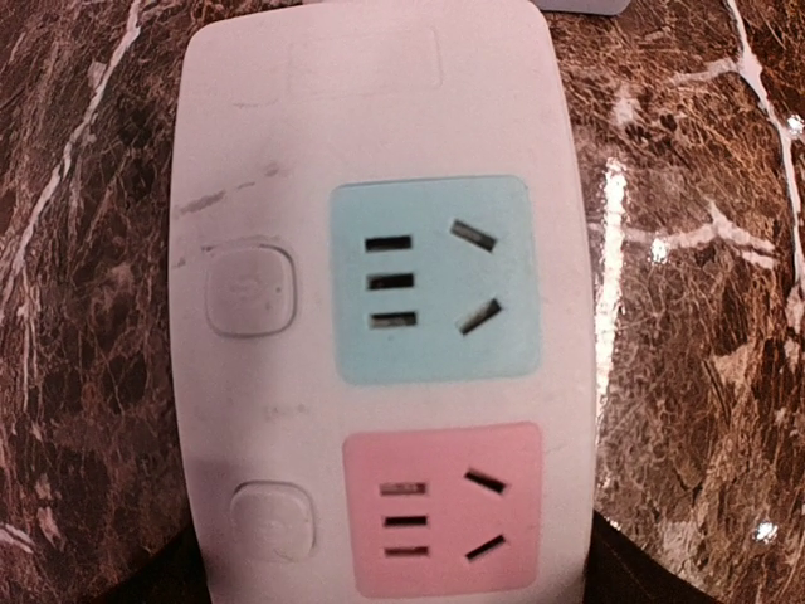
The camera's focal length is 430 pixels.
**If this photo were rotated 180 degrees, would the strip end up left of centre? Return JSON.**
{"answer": "no"}

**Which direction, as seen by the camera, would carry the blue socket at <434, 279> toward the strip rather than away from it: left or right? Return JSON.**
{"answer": "left"}

